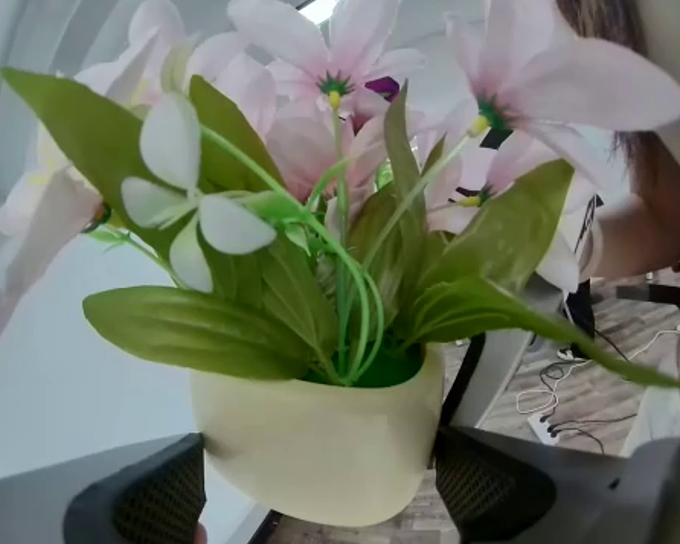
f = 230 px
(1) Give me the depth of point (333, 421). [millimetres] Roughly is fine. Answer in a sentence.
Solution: That's 62 mm.
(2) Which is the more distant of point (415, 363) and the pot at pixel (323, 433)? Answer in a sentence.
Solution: It's point (415, 363).
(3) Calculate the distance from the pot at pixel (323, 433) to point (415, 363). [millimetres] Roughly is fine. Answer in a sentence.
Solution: I get 44 mm.
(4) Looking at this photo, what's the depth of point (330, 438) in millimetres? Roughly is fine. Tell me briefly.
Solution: About 61 mm.
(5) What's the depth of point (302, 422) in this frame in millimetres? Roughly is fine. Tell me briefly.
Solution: Depth: 62 mm.
